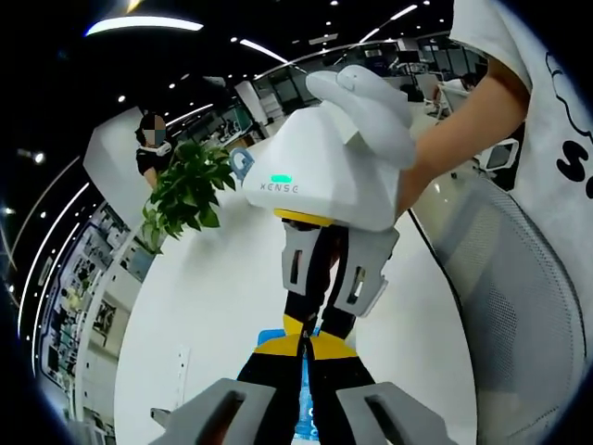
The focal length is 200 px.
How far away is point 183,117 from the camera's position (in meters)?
3.61

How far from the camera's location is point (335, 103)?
0.222 ft

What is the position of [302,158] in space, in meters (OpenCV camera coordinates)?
(-0.001, -0.031, 0.071)

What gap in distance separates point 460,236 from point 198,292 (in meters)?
0.66

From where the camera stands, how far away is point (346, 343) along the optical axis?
27.7cm

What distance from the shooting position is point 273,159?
0.07 meters

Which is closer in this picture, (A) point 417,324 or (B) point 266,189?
(B) point 266,189

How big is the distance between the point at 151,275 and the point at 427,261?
1.08m

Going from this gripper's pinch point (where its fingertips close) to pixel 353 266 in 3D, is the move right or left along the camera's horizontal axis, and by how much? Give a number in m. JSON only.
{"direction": "right", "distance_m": 0.029}

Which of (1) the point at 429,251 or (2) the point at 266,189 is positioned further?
(1) the point at 429,251

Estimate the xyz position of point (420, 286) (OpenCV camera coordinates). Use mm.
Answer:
(194, 82, 286)

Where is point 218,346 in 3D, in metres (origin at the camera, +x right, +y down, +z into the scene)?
(-0.197, 0.243, 0.358)

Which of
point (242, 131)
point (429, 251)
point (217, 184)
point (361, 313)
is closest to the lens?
point (361, 313)

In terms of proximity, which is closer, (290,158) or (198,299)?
(290,158)

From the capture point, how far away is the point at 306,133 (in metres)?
0.07

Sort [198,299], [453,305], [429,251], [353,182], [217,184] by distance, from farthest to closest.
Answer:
[217,184] > [198,299] > [429,251] > [453,305] > [353,182]

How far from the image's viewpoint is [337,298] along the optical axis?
0.448ft

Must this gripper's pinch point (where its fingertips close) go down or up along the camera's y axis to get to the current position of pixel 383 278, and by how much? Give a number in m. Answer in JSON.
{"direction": "up", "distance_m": 0.031}

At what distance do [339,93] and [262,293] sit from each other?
41.2cm

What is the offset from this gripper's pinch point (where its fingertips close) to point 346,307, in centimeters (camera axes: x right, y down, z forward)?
(2.6, -0.8, 1.8)

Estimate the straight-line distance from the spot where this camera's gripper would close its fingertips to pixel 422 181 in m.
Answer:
0.15

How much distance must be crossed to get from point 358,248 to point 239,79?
19.675 ft

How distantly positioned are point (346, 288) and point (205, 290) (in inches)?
19.71

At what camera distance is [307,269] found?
0.15m

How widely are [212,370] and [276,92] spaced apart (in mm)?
5842

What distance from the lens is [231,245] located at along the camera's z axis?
589mm

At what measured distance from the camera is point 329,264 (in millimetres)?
158
